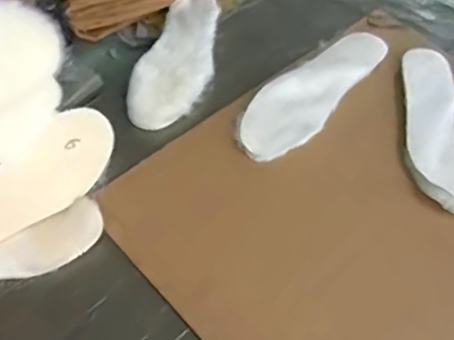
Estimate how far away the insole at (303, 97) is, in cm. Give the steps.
Opposite edges: (368, 32), (247, 155)
True size ~ 23.3 cm
Size in the image = sqrt((368 - 247)**2 + (155 - 32)**2) = 173 px
Focal length ~ 550 px
Depth = focal length * true size / size in the image = 550 * 23.3 / 173 = 74.1 cm
